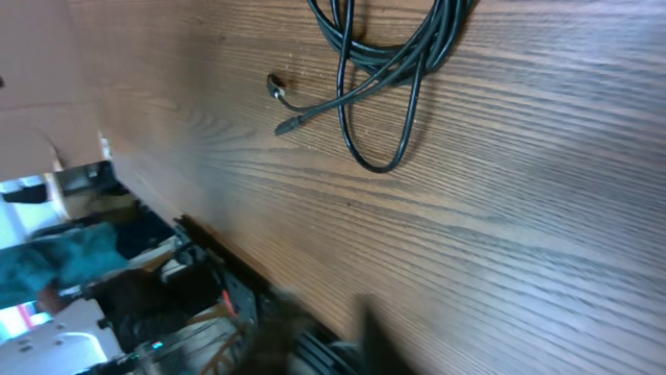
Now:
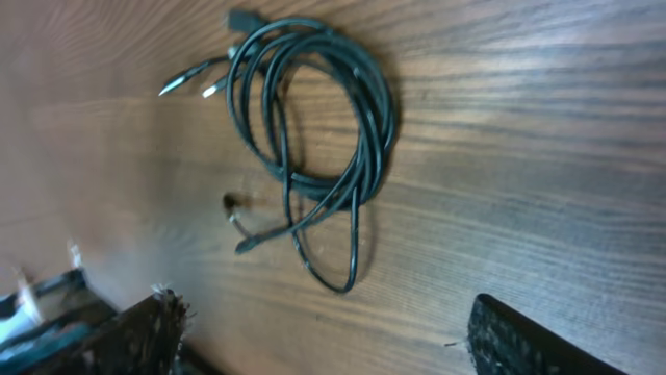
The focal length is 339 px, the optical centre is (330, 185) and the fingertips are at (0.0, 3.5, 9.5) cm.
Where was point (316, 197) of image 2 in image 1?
[373, 67]
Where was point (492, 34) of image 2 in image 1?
out of view
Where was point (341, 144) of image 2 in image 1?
[412, 9]
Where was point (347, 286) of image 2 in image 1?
[389, 166]
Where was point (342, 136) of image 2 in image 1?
[414, 0]
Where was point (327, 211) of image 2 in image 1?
[381, 83]
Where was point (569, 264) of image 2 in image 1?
[649, 140]
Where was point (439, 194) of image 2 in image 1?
[515, 62]
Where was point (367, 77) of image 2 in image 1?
out of view
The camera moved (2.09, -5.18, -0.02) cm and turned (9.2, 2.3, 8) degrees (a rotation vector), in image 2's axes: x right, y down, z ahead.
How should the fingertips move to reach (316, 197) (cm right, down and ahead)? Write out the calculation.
In image 1: (373, 67)
Lens distortion: small
Without the rotation = (373, 67) rotated by (-9.2, -2.3, -8) degrees = (345, 122)
Parallax in y = 122 - 197 = -75 px
Pixels from centre = 122 - 185 = -63 px
Depth = (focal length * move down - pixels from centre * move ahead) / parallax = (339 * (-5.18) - (-63) * (-0.02)) / (-75) = (-1756.02 - 1.26) / (-75) = -1757.28 / (-75) = 23.4 cm
Right of the camera = (x - centre x) * depth / focal length = (316 - 330) * 23.4 / 339 = -1.0 cm
Down from the camera = (y - centre y) * depth / focal length = (197 - 185) * 23.4 / 339 = 0.8 cm
From the fingertips = (right, down, depth) - fingertips = (-1.0, 0.8, 23.4) - (0.0, 3.5, 9.5) = (-1.0, -2.7, 13.9) cm
Would closing now pinch that exact spot? no
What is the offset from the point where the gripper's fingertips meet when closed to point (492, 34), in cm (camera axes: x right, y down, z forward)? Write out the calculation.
In image 1: out of view, so can't triangulate
Depth by eye ≈ 14.9 cm
Right of the camera = (x - centre x) * depth / focal length = (492 - 330) * 14.9 / 339 = 7.1 cm
Down from the camera = (y - centre y) * depth / focal length = (34 - 185) * 14.9 / 339 = -6.6 cm
From the fingertips = (right, down, depth) - fingertips = (7.1, -6.6, 14.9) - (0.0, 3.5, 9.5) = (7.1, -10.1, 5.4) cm
Would closing now pinch that exact spot? no
